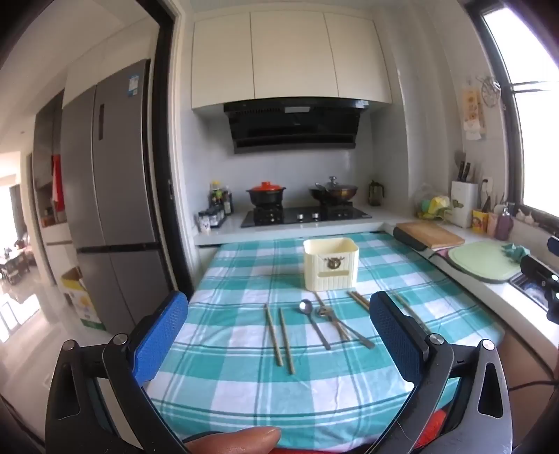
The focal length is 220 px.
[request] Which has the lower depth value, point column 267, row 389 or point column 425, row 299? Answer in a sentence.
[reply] Of the two, point column 267, row 389 and point column 425, row 299, the one nearest the camera is point column 267, row 389.
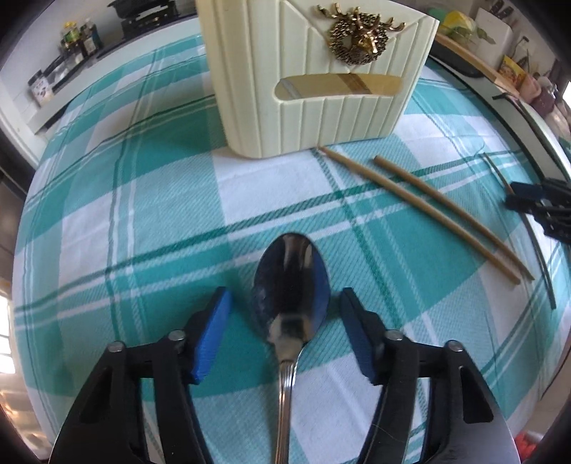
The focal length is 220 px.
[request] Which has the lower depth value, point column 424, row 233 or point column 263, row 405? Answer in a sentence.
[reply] Of the two, point column 424, row 233 and point column 263, row 405, the one nearest the camera is point column 263, row 405.
